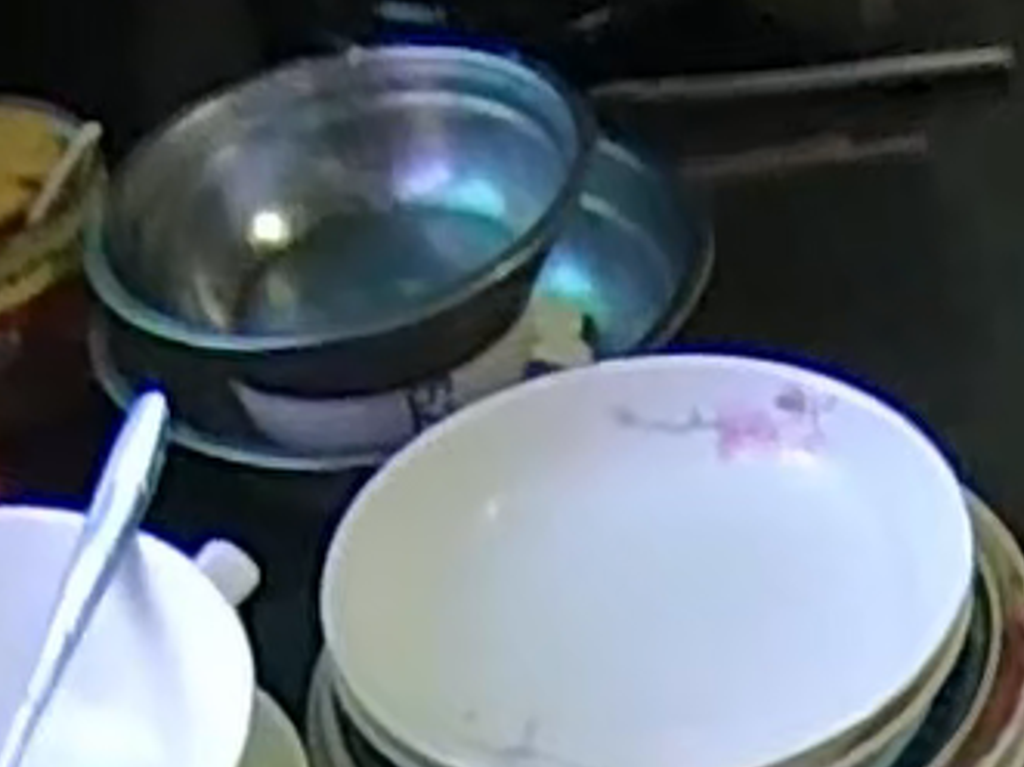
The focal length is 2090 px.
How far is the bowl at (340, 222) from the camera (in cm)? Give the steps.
Endpoints: (92, 222), (562, 222)
Real size ≈ 16.2 cm
Size in pixels = 562 - 92 = 470 px
Depth = focal length * real size / size in pixels = 2090 * 16.2 / 470 = 72.0 cm
